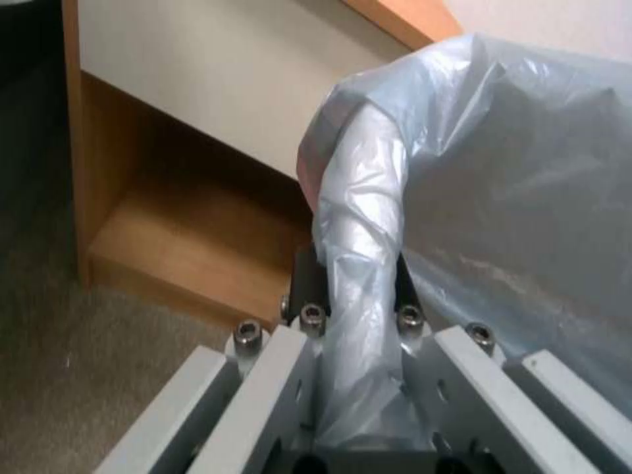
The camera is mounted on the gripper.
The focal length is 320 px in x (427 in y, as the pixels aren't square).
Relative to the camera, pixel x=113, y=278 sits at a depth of 48.3 centimeters.
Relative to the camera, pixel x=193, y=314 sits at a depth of 52.4 centimeters.
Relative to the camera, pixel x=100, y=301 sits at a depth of 48.0 centimeters.
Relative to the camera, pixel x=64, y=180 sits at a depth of 54.9 centimeters.
